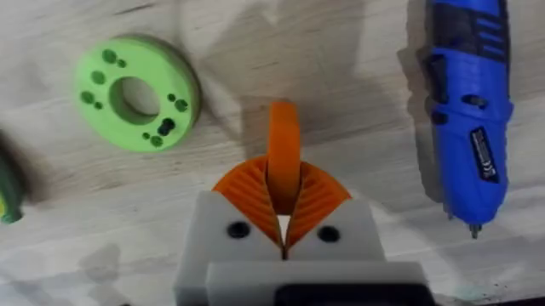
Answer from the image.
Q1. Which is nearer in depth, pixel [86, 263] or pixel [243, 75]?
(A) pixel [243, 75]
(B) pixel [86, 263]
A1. A

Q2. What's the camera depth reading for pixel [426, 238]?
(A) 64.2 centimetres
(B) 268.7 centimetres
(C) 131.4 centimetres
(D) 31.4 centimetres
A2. D

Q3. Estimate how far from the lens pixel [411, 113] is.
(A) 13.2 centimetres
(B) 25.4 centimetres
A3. B

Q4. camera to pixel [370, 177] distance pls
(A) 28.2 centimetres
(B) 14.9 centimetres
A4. A

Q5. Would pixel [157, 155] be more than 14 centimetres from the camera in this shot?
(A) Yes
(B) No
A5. A

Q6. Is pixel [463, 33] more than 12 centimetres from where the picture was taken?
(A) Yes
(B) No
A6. A

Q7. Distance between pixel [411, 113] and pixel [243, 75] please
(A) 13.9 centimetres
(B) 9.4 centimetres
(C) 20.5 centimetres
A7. A

